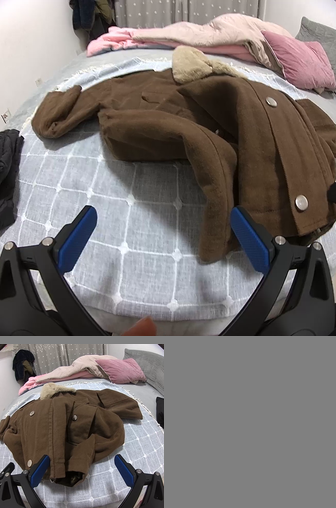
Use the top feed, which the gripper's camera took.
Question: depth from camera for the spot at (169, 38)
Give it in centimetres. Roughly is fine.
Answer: 64 centimetres

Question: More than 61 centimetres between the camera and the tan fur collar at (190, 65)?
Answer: No

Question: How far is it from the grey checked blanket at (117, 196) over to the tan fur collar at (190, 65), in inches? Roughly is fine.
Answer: 16 inches

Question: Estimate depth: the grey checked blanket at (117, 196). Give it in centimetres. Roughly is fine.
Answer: 23 centimetres

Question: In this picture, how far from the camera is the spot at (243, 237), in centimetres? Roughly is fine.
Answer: 9 centimetres

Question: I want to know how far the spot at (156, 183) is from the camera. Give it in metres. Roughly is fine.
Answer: 0.24 metres

